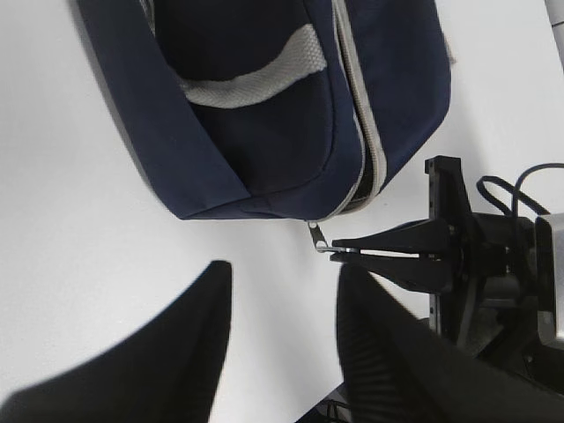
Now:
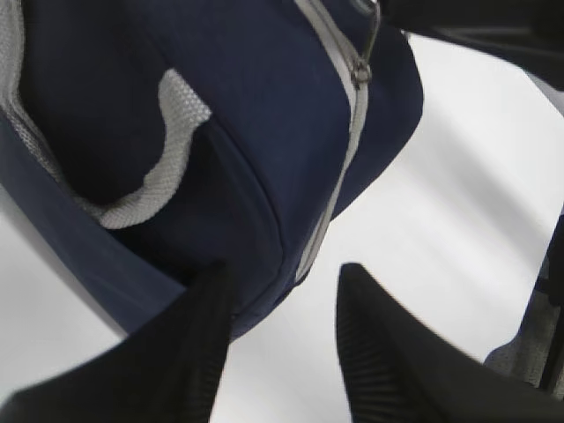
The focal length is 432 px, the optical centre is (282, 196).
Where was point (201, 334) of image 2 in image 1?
on the gripper
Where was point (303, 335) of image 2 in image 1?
[283, 242]
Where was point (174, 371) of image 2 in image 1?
on the gripper
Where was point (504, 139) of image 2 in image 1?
[523, 154]
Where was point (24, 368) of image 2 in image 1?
[58, 172]
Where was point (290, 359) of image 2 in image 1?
[265, 256]
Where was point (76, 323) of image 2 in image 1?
[110, 155]
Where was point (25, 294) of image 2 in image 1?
[76, 114]
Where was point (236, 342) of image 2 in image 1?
[228, 224]
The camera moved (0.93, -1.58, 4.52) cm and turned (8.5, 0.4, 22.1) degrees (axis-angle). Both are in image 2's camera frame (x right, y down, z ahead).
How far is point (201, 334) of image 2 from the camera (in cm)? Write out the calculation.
In image 1: it moves with the camera, so can't triangulate
Depth ≈ 8.0 cm
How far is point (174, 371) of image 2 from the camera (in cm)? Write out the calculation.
In image 1: it moves with the camera, so can't triangulate
Depth ≈ 6.5 cm
